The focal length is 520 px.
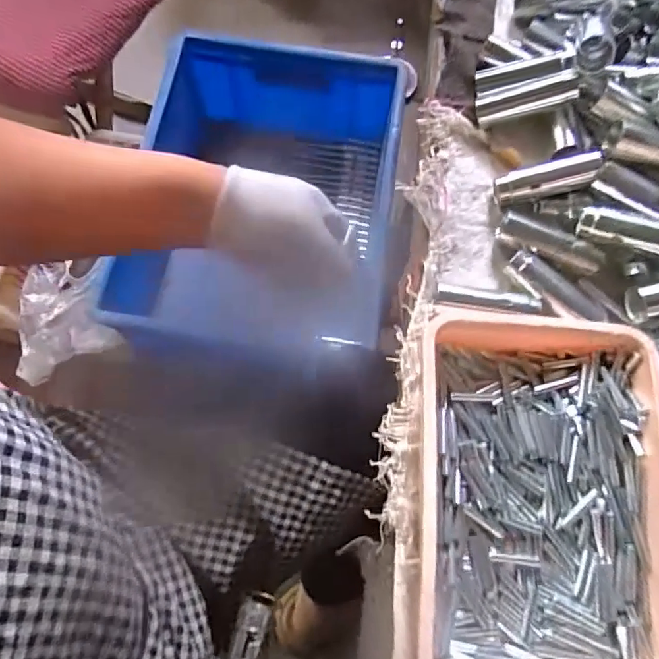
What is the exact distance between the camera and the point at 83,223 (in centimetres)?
34.6

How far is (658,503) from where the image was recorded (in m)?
0.289

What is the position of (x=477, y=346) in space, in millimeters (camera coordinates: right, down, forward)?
(94, 11, 327)

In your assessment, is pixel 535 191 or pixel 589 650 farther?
pixel 535 191

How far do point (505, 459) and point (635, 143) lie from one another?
0.230 metres

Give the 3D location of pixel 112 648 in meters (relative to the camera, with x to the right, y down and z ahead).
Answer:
(-0.111, 0.163, 0.263)

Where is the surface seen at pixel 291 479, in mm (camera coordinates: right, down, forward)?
(-31, 123, 424)

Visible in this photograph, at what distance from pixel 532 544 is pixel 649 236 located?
0.209m

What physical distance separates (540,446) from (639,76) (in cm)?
27.0

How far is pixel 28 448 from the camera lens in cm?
23.5

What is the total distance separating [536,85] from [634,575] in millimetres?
326

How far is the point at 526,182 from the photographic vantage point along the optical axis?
1.193ft

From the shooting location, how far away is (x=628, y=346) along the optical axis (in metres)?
0.310

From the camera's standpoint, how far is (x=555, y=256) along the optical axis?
1.153 ft

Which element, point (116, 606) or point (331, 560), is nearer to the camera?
point (116, 606)

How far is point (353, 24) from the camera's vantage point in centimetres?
130.3

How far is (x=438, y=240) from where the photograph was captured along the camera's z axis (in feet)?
1.183

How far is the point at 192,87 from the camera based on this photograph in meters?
0.720

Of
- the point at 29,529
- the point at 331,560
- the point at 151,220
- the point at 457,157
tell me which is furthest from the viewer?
the point at 331,560

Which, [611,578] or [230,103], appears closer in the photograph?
[611,578]

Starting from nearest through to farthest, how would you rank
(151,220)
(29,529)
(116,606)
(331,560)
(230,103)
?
(29,529) → (116,606) → (151,220) → (331,560) → (230,103)

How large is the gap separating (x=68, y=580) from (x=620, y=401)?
0.312 metres

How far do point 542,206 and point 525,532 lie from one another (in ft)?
0.717
